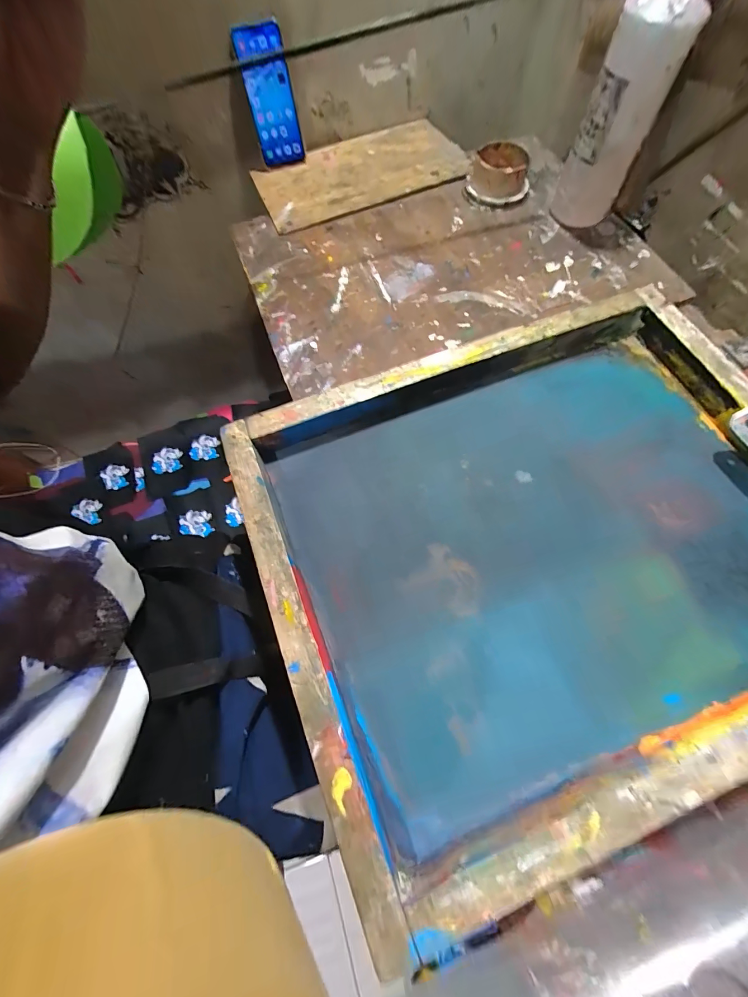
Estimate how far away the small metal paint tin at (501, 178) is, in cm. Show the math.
Opposite edges: (498, 141), (498, 208)
True size: about 10.7 cm
Size in pixels = 208 - 141 = 67 px
Focal length: about 370 px
Depth = focal length * true size / size in pixels = 370 * 10.7 / 67 = 59.1 cm
